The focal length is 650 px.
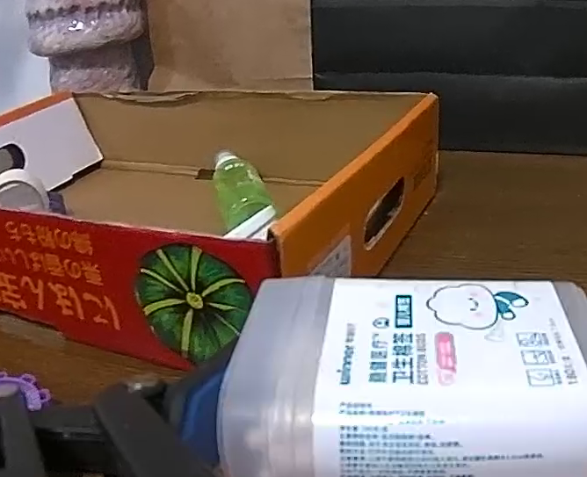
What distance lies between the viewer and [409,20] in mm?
500

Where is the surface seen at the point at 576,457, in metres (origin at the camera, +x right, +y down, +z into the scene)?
(0.048, 0.040, 0.103)

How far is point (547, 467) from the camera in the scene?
0.104m

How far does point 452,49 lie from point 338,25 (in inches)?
3.88

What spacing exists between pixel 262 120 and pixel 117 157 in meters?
0.156

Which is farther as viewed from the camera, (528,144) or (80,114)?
(80,114)

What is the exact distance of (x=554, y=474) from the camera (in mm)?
104

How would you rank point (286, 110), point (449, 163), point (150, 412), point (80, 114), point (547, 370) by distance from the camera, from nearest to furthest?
point (150, 412), point (547, 370), point (286, 110), point (449, 163), point (80, 114)

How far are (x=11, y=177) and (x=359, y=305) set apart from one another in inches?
13.65

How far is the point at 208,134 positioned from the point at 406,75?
0.168 meters

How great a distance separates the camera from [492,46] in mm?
482

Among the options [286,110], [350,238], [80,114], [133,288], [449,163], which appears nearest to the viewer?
[133,288]

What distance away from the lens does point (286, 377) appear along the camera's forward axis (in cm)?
11.6

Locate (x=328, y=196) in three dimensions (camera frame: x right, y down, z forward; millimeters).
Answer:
(14, -17, 262)

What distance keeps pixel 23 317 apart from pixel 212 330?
0.429 ft

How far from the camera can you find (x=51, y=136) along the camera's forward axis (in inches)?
20.52

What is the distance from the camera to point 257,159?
0.487m

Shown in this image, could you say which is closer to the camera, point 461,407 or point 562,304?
point 461,407

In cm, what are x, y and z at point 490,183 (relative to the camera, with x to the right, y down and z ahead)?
(14.0, -3.9, 45.0)

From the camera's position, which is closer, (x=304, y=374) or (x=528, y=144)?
(x=304, y=374)

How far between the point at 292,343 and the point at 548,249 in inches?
10.46

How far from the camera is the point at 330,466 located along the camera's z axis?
10.7 centimetres

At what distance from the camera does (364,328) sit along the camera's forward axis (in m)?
0.130
